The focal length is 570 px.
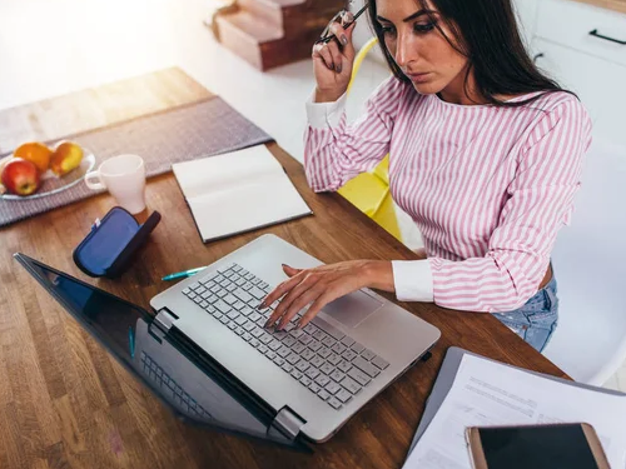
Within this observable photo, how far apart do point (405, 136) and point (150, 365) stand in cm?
75

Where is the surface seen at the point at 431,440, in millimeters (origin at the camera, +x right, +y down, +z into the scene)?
(146, 255, 710)

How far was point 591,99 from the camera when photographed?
2.13 meters

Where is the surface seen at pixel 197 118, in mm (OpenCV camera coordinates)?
(-313, -315, 1560)

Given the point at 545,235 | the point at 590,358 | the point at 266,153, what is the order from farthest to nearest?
the point at 266,153, the point at 590,358, the point at 545,235

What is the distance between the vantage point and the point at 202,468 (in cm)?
72

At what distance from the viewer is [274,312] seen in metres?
0.89

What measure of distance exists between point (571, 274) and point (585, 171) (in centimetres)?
23

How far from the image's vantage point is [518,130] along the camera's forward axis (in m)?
1.03

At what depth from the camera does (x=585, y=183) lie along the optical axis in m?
1.14

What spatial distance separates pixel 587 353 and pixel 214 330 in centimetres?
76

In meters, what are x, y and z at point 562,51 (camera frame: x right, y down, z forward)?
(0.97, -0.71, 2.21)

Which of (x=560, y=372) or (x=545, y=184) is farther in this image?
(x=545, y=184)

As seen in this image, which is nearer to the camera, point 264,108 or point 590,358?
point 590,358

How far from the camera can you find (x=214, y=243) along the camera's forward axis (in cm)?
112

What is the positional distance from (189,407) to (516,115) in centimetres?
76

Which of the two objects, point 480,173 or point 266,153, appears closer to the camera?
point 480,173

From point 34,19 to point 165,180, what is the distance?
5438 millimetres

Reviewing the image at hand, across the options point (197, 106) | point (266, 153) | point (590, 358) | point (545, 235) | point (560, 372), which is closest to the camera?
point (560, 372)

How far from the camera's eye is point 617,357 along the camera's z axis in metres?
1.06

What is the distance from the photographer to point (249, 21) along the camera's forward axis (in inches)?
174

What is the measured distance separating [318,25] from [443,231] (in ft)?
10.9

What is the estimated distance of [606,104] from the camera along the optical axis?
207 cm
